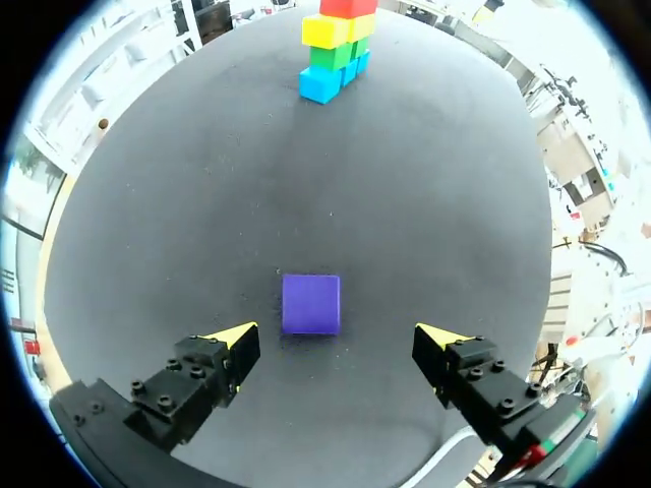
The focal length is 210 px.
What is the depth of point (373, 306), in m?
0.138
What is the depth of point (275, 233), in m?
0.143
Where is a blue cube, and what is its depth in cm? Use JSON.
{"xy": [319, 83], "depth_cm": 15.4}
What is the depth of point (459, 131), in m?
0.193
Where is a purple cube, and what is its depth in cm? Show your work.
Location: (310, 295)
Opposite edges: (283, 304), (339, 304)
Size in the image = 339 - 283 = 56 px
Physical size ≈ 2.9 cm
Distance from the camera = focal length * physical size / size in the image = 210 * 2.9 / 56 = 10.9 cm
